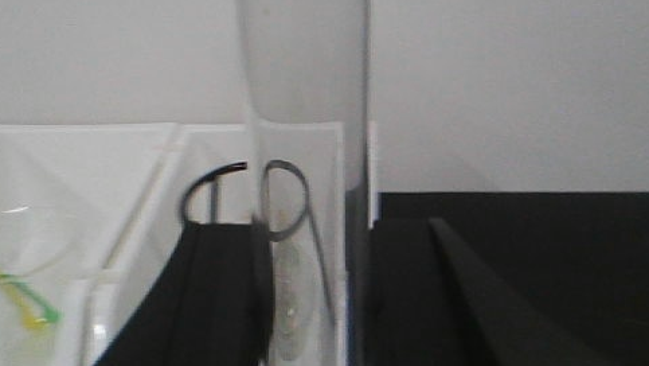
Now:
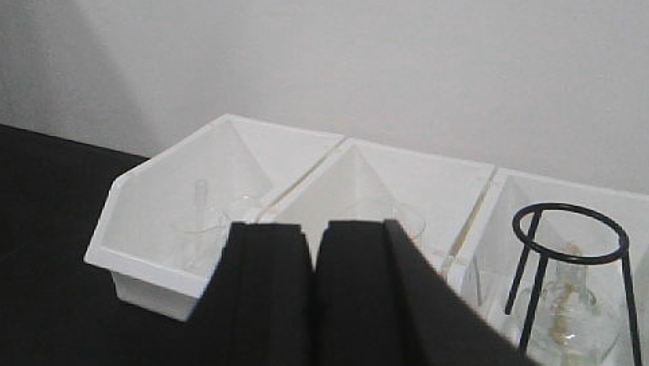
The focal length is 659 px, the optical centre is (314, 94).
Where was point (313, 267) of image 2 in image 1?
on the gripper
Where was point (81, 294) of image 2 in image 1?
out of view
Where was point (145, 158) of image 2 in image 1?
out of view
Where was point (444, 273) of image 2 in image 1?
[97, 300]
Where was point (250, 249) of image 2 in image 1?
on the gripper
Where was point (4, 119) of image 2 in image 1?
out of view
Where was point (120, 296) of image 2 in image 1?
out of view
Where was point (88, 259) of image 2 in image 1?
out of view
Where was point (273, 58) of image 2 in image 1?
out of view
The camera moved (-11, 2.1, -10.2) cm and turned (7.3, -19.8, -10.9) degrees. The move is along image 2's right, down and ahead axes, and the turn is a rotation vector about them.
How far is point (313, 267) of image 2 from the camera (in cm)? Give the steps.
In image 1: it moves with the camera, so can't triangulate
Depth ≈ 10.4 cm
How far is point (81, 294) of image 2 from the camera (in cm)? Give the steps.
In image 1: out of view, so can't triangulate
Depth ≈ 63.4 cm
